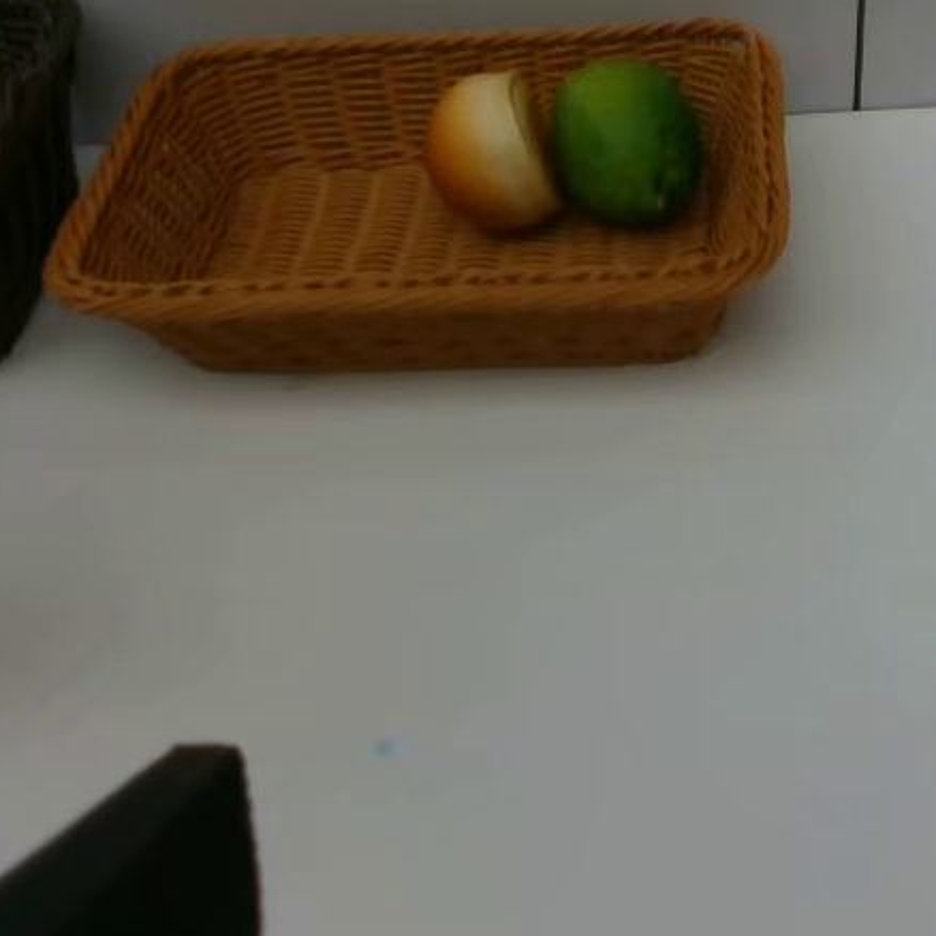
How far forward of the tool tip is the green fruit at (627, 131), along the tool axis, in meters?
About 0.436 m, forward only.
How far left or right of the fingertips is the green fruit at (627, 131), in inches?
Something like 0.6 in left.
